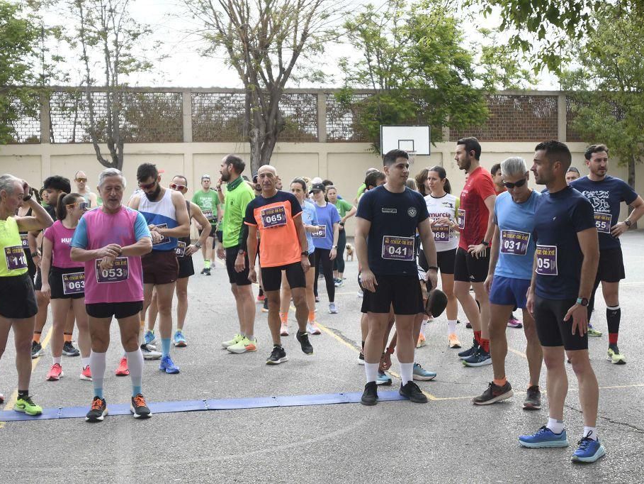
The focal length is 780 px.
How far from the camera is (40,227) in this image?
676 cm

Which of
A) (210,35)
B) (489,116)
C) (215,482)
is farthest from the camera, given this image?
(489,116)

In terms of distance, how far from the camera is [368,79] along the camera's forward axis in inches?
1204

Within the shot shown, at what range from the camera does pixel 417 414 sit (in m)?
6.18

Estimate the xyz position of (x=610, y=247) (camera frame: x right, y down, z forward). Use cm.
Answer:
(294, 5, 800)

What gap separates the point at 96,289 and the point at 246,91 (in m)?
23.6

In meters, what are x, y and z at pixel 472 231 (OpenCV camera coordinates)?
(1.52, -0.11, 7.94)

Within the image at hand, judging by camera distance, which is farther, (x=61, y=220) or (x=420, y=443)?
(x=61, y=220)

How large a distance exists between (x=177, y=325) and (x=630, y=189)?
5.23 metres

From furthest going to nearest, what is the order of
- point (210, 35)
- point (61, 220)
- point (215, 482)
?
point (210, 35) → point (61, 220) → point (215, 482)

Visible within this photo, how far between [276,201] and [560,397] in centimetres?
402

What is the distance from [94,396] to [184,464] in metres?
1.46

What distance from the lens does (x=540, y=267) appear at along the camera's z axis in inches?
205

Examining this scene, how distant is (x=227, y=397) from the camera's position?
676 cm

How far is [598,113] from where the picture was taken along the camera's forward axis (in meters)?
32.6

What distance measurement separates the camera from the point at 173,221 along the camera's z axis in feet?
25.8

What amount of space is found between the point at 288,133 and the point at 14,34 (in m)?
10.3

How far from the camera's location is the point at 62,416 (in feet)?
20.3

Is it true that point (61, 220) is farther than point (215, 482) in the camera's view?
Yes

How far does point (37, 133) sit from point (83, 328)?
73.5ft

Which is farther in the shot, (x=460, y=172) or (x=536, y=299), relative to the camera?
(x=460, y=172)

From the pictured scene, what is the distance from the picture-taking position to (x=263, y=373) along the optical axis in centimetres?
772

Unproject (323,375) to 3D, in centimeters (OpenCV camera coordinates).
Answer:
(1, 130, 760)
